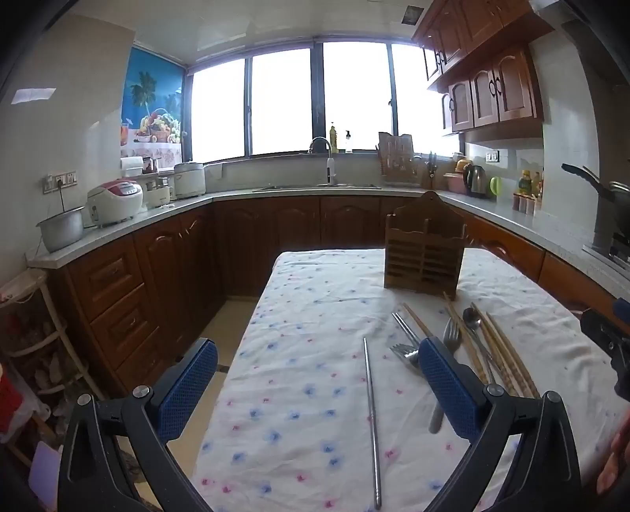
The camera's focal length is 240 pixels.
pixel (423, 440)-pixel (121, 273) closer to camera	Pixel (423, 440)
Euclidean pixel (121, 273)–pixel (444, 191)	2.07 metres
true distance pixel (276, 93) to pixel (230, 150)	0.70 metres
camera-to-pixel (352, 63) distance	1.58 metres
